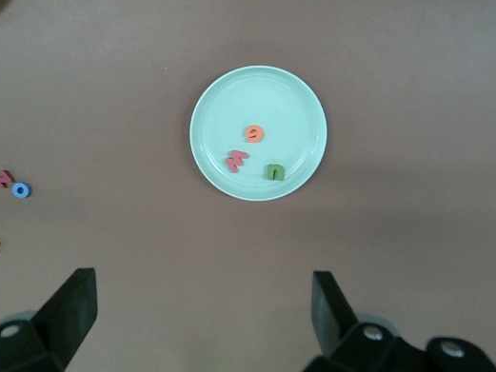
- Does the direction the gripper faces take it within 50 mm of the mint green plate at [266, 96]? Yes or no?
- no
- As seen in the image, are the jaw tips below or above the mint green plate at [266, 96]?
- below
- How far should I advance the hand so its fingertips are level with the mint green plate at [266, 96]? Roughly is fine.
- 390 mm
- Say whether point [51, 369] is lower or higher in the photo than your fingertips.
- lower
